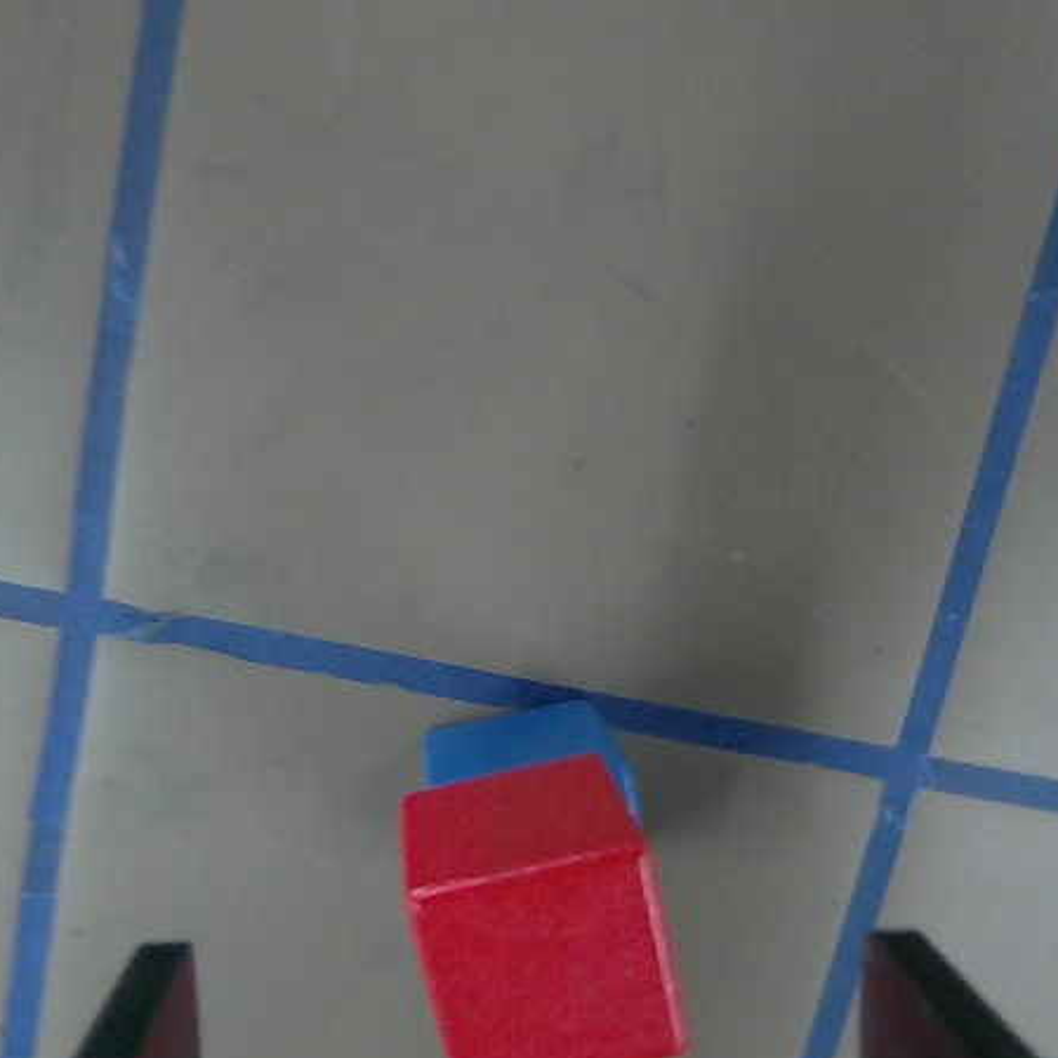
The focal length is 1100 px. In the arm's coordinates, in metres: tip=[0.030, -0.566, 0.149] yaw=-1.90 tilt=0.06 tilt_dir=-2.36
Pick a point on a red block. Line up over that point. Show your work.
Red block: at (533, 896)
Spot straight below the gripper: (485, 811)
Offset right in the image ≈ 0.008 m
Offset up in the image ≈ -0.010 m
Image right, in the arm's axes = (cos(yaw), sin(yaw)) = (cos(-1.90), sin(-1.90)) = (-0.323, -0.946)
Image up, in the arm's axes = (-sin(yaw), cos(yaw)) = (0.946, -0.323)
Move = offset right × image right + offset up × image up = 0.008 × (-0.323, -0.946) + (-0.010) × (0.946, -0.323) = (-0.012, -0.004) m
Target = tip + move = (0.030, -0.566) + (-0.012, -0.004) = (0.018, -0.570) m
Distance to move = √((-0.012)² + (-0.004)²) = 0.013 m
Already lined up (within 0.02 m)? 0.013 < 0.02, so yes
